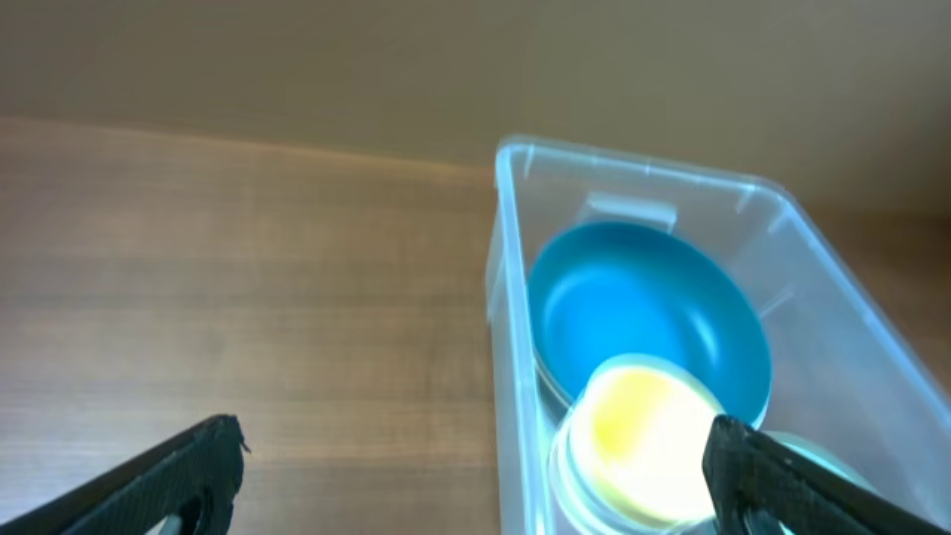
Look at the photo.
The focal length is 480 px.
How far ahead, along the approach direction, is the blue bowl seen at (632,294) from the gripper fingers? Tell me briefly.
About 32.4 cm along the axis.
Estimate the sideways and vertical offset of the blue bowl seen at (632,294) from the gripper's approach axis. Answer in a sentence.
You'd move 14.5 cm to the right and 14.9 cm down.
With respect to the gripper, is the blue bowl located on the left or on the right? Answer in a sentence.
For the blue bowl, it's right.
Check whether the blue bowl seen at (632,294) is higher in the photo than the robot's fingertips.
Yes.
